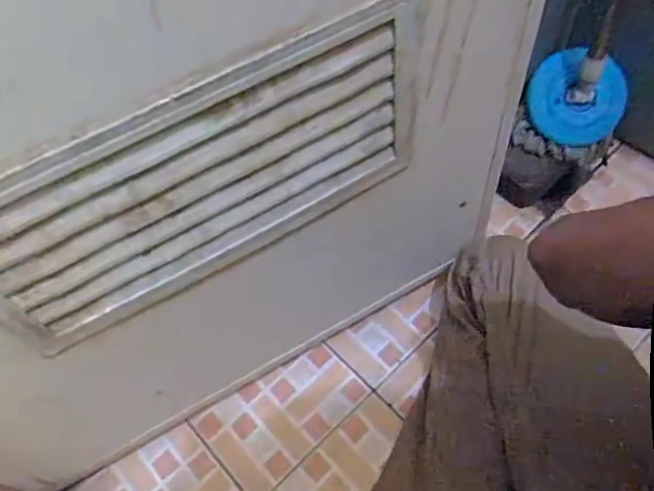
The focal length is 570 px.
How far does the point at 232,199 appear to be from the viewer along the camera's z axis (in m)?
0.443

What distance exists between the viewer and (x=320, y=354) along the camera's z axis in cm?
77.5

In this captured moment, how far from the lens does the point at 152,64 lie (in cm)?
32.1

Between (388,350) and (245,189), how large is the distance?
1.335ft

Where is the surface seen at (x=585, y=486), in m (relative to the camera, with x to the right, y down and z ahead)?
(0.265, 0.247, 0.584)

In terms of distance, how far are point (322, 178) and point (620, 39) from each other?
594 mm

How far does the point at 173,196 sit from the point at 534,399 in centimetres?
46.4

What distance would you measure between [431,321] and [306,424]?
221mm

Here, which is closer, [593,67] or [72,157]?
[72,157]

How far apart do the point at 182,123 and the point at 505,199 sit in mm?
625

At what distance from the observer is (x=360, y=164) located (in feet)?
1.643

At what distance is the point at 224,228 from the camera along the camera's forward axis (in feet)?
1.515

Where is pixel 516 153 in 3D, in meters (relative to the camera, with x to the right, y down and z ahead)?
(0.285, -0.138, 0.857)

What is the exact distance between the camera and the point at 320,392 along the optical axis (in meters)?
0.754

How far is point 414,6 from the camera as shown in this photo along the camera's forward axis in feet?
1.263

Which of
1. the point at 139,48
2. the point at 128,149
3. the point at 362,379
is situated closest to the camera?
the point at 139,48

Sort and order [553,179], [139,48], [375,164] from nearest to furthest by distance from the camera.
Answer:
[139,48]
[375,164]
[553,179]

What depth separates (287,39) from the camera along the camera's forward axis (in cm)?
35.4

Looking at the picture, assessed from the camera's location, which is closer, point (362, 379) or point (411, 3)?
point (411, 3)

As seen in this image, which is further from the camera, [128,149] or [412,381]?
[412,381]

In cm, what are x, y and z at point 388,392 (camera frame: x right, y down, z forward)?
(8.1, 19.3, 75.1)

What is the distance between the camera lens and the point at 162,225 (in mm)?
425

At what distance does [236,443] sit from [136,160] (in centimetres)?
47.6
